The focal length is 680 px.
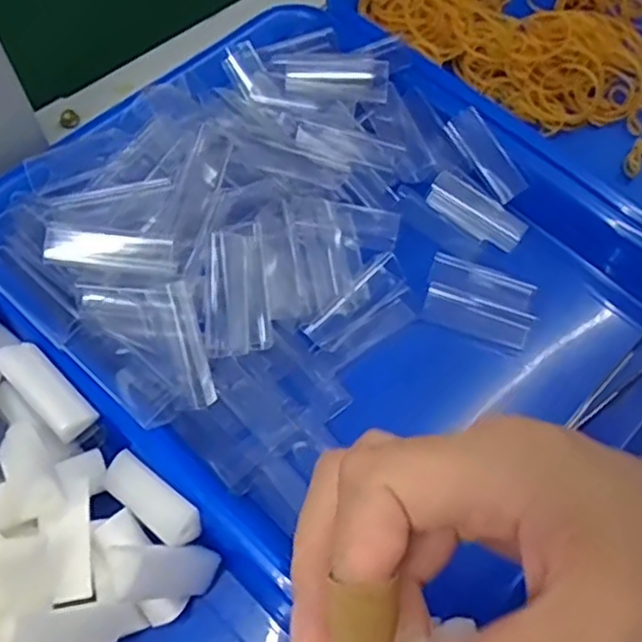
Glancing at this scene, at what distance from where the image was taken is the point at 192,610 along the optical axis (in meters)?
0.286

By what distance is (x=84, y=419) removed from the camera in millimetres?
288

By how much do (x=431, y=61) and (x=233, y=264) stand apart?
175 millimetres

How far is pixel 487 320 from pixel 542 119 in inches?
5.56

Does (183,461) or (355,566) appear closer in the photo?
(355,566)

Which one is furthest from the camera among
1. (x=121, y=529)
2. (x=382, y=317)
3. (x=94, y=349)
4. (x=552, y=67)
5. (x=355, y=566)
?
(x=552, y=67)

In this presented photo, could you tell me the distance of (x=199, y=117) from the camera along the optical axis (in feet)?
1.140

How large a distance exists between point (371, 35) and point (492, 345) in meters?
0.200

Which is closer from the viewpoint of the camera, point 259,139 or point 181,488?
point 181,488

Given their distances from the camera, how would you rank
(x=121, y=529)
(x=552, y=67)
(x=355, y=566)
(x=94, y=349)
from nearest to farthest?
(x=355, y=566)
(x=121, y=529)
(x=94, y=349)
(x=552, y=67)

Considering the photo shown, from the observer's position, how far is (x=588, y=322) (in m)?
0.353

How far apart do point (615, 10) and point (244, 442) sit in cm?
36.2

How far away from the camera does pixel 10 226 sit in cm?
33.5

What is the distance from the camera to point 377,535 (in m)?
0.154

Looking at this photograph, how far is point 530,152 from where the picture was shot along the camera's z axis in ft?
1.195

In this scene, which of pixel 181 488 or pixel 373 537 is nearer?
pixel 373 537

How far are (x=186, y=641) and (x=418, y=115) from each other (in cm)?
28.0

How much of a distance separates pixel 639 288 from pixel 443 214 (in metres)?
0.109

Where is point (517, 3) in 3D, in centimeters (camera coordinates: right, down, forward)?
(12.8, -20.6, 44.4)

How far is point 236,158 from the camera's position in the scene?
0.345m

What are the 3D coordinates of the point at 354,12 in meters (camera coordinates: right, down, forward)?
(0.021, -0.186, 0.418)

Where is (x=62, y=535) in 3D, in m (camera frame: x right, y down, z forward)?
(-0.101, 0.084, 0.270)

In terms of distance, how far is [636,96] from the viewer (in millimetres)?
409
